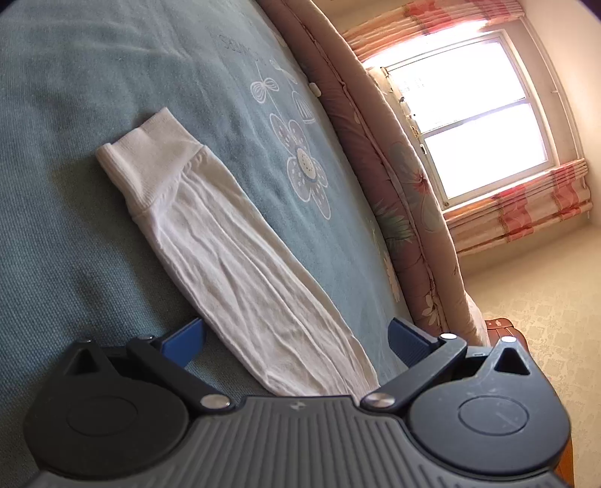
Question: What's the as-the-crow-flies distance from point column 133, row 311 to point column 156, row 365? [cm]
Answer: About 5.3 centimeters, straight-line.

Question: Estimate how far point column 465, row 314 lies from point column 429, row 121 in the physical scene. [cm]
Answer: About 191.9 centimeters.

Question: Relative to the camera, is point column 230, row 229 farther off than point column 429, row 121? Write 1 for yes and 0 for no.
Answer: 0

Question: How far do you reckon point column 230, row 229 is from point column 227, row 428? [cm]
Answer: I'd say 16.1 centimeters.

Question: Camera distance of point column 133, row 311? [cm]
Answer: 11.2 centimeters or so.

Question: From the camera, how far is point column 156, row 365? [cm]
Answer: About 7.1 centimeters.

